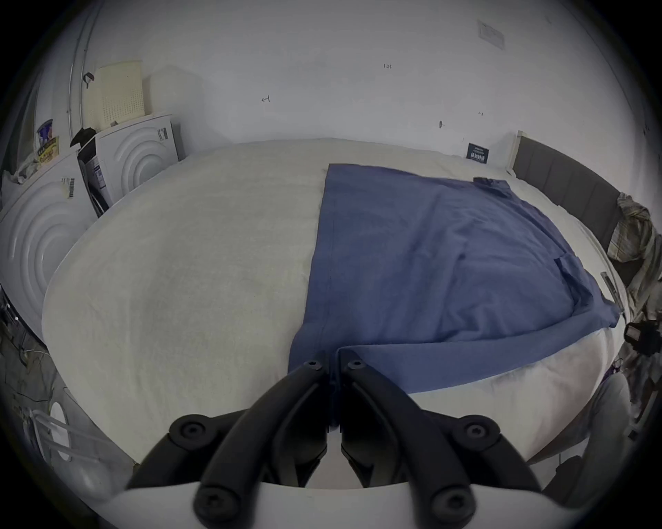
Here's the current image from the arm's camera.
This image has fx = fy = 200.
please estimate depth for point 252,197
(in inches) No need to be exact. around 12 in
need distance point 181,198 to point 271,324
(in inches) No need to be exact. around 15 in
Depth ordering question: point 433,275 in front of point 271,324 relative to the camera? no
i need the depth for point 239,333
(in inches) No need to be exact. around 6 in
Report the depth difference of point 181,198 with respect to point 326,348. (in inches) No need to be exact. around 8 in
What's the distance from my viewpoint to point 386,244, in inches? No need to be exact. around 8 in
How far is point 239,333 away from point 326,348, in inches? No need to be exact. around 3 in
